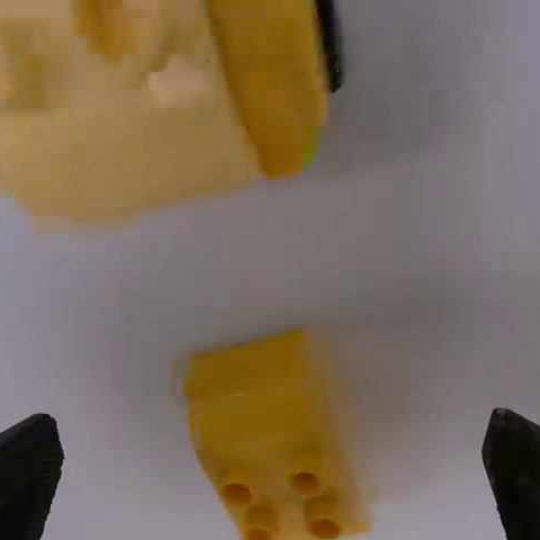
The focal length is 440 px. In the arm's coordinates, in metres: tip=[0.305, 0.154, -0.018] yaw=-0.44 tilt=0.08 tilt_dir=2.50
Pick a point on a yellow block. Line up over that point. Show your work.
Yellow block: pixel (262, 419)
Going straight down, the gripper lands at: (271, 436)
Error right in the image ≈ -0.002 m
Error up in the image ≈ 0.002 m
Image right, in the arm's axes = (cos(yaw), sin(yaw)) = (cos(-0.44), sin(-0.44)) = (0.905, -0.426)
Image up, in the arm's axes = (-sin(yaw), cos(yaw)) = (0.426, 0.905)
Move = error right * image right + error up * image up = -0.002 * (0.905, -0.426) + 0.002 * (0.426, 0.905) = (-0.001, 0.003) m
Goal = tip + move = (0.305, 0.154) + (-0.001, 0.003) = (0.304, 0.157) m
Length of the move = sqrt((-0.001)^2 + 0.003^2) = 0.003 m
Lined up before the move (within 0.02 m)? 0.003 < 0.02, so yes
